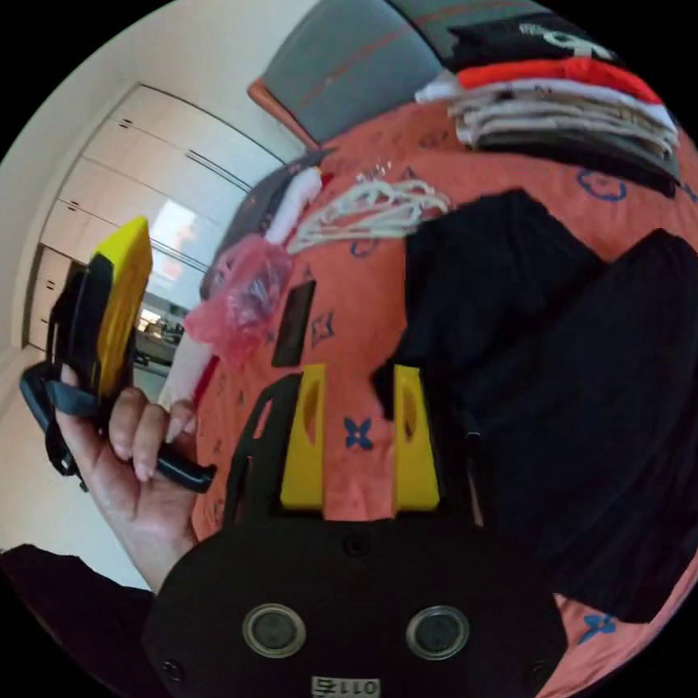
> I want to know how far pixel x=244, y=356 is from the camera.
56.4cm
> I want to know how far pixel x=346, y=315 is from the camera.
36.1cm
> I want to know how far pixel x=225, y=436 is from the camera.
52.4cm
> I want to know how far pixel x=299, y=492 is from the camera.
5.8cm
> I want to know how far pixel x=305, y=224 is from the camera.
62.8cm
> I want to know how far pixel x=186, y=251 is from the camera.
182.8cm
